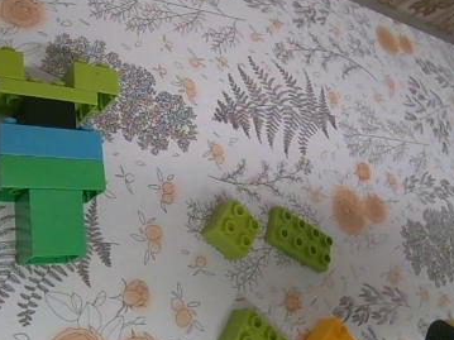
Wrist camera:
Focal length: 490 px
- If I tell you to grab whichever is farther left in the image, which do you take, the toy block structure or the darker lime brick at x=297, y=238?
- the toy block structure
- Which way in the image would the darker lime brick at x=297, y=238 need to slide to cover the toy block structure, right or left?
- left
